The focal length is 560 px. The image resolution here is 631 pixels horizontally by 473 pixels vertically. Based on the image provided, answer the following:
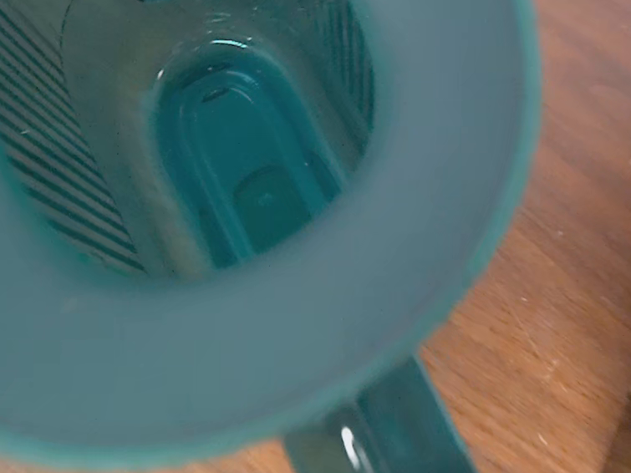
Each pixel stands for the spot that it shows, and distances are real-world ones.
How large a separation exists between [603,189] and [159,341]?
23.1 centimetres

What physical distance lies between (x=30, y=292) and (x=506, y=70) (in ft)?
0.191

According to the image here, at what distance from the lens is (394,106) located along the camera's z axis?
0.229 ft

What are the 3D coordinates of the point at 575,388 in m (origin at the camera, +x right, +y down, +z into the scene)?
(0.110, 0.059, 0.226)

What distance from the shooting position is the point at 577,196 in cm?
23.9

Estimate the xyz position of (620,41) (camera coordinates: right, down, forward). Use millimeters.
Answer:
(151, -90, 251)

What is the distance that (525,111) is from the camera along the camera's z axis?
0.063m

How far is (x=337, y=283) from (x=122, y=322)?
23mm

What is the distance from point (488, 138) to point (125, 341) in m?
0.045

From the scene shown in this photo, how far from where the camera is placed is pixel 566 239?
236 mm

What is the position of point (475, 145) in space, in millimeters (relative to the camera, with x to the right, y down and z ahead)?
(19, -10, 65)

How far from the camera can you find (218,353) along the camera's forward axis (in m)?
0.064

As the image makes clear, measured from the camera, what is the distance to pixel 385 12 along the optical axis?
7.2 centimetres

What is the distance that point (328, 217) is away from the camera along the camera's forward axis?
0.228 feet

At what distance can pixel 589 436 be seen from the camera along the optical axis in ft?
0.729

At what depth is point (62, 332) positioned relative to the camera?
0.065 metres
